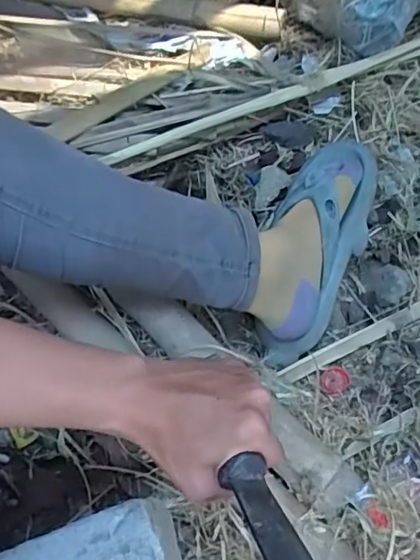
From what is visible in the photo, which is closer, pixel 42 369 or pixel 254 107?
pixel 42 369

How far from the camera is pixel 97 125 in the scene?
0.70 m

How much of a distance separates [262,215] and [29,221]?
1.160 ft

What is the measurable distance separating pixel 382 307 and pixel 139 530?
0.39 m

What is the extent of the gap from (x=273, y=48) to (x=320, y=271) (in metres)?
0.43

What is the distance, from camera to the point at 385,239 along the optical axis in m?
0.69

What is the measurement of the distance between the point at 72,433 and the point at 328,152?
458 millimetres

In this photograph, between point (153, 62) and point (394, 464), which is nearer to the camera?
point (394, 464)

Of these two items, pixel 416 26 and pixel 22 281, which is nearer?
pixel 22 281

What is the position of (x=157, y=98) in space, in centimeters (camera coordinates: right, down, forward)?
(-7.2, -25.4, 76.0)

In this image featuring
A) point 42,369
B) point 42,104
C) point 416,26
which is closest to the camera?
point 42,369

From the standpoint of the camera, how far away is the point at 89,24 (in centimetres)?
85.6

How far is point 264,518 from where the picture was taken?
0.33m

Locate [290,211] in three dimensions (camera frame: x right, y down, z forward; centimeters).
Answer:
(9.6, -8.0, 62.6)

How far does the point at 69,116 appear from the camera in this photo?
70.8cm

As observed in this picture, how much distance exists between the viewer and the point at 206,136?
0.73 m

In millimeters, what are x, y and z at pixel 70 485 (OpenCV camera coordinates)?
(-144, 214, 575)

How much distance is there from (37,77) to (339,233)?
1.522 feet

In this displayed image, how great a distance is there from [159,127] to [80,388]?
0.44 metres

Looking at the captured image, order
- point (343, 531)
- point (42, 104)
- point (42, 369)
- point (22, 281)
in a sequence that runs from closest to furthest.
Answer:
point (42, 369) → point (343, 531) → point (22, 281) → point (42, 104)

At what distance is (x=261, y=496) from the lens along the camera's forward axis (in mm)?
345

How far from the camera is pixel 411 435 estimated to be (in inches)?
21.92

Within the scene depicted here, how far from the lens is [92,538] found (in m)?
0.44
